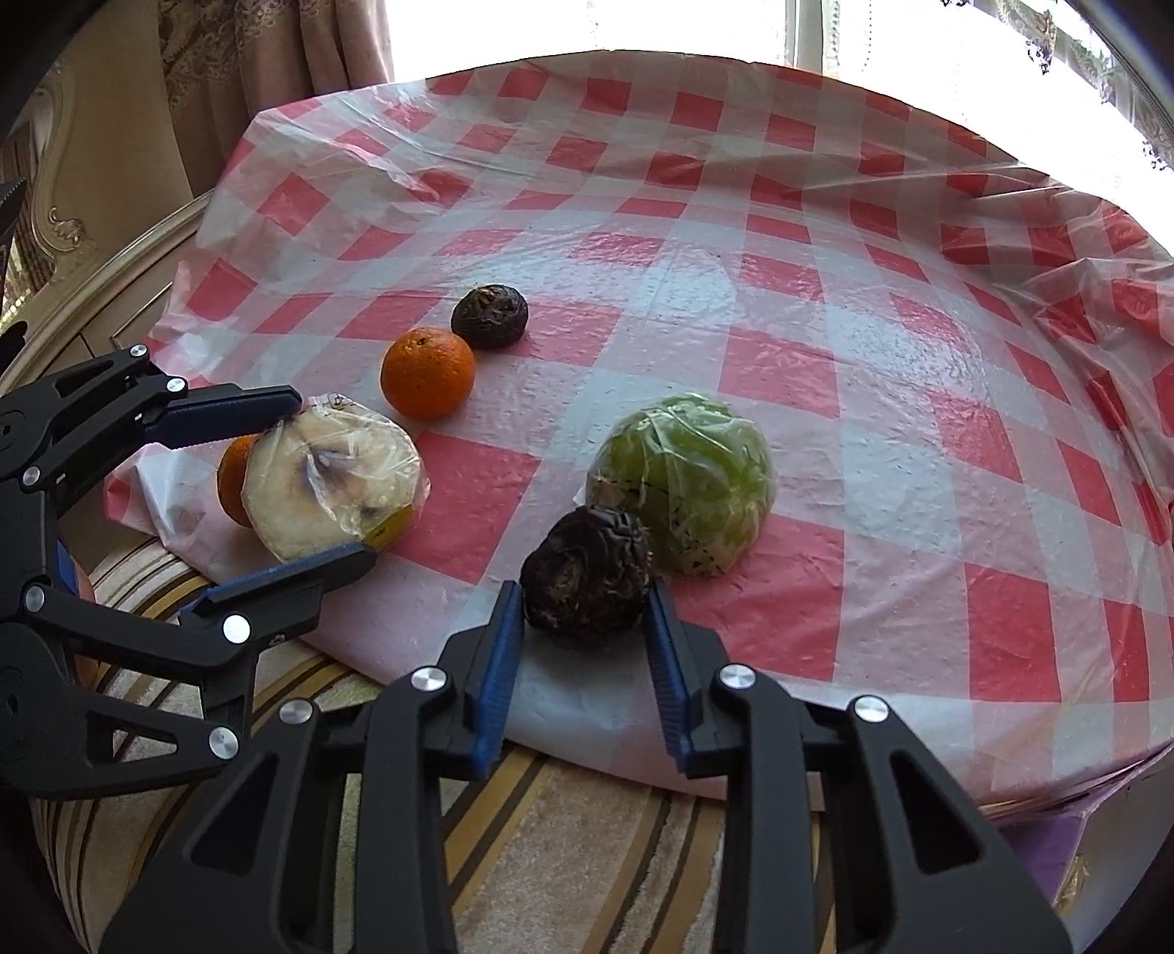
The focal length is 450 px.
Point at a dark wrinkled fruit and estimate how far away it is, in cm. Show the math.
Position in the image: (587, 577)
Endpoints: (565, 639), (609, 508)
Span in pixels = sqrt((609 - 565)^2 + (639 - 508)^2) = 138 px
True span: about 3.5 cm
Depth = focal length * true span / span in pixels = 450 * 3.5 / 138 = 11.4 cm
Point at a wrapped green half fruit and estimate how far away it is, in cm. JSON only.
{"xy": [682, 492], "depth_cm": 12.2}
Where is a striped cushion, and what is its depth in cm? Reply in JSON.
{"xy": [587, 843], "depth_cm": 8.3}
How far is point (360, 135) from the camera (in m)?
0.34
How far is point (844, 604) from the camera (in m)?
0.12
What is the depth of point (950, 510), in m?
0.14
